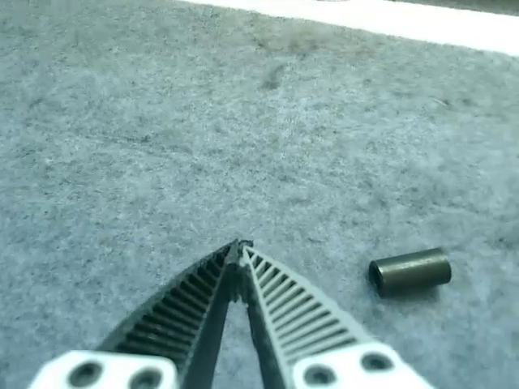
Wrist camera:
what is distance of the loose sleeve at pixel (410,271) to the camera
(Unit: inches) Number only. 6.8
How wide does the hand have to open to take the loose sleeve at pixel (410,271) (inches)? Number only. 0.6
